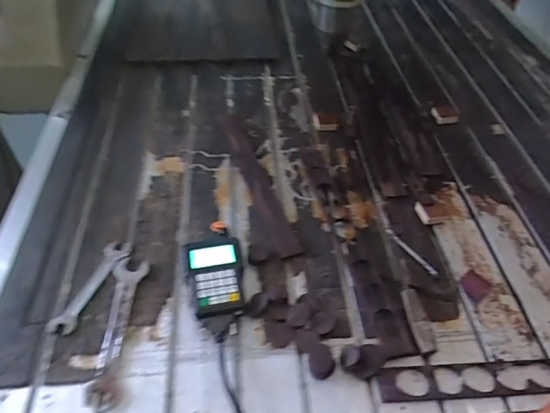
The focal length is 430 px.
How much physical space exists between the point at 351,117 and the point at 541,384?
0.656 metres

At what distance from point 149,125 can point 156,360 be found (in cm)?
57.7

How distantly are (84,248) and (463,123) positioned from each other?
3.146ft

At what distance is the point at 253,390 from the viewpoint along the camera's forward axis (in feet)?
2.111

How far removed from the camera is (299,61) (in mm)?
1252

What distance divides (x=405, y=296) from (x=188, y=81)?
81.2 cm

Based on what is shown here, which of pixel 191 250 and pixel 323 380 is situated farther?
pixel 191 250

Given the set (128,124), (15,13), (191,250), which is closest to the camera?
(191,250)

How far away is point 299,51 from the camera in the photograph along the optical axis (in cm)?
128.3

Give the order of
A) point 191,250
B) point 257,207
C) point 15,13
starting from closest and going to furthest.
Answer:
point 191,250, point 257,207, point 15,13

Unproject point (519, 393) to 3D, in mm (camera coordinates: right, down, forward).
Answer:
(372, 284, 649)

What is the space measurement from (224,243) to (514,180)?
27.33 inches

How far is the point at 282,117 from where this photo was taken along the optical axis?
109.9 cm

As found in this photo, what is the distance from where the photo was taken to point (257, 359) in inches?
26.59

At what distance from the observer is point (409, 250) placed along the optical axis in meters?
0.815

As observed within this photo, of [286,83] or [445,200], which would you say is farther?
[286,83]

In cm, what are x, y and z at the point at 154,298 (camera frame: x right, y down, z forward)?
(-21.0, 15.9, 74.1)

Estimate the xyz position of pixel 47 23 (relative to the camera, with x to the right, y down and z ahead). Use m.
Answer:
(-0.604, -0.486, 1.134)

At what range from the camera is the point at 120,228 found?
840 millimetres

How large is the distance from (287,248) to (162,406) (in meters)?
0.337

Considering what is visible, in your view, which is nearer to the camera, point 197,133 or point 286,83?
point 197,133

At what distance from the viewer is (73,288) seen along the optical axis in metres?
0.754

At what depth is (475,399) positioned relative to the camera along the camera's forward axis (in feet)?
2.109
